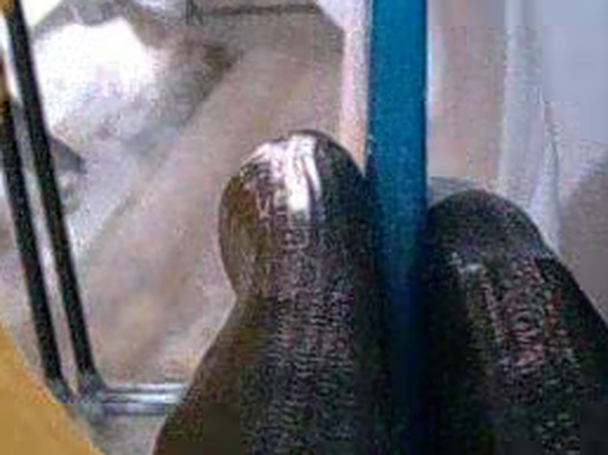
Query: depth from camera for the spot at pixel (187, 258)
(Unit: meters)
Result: 0.993 meters.
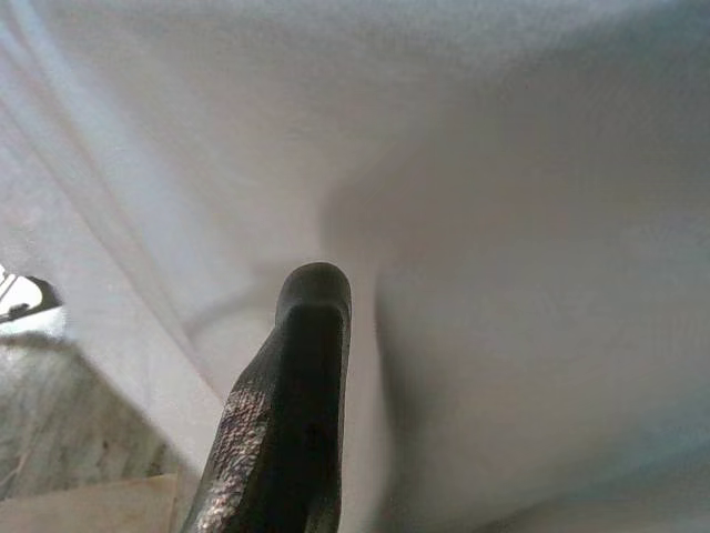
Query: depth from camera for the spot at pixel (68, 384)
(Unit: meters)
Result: 0.998 meters.
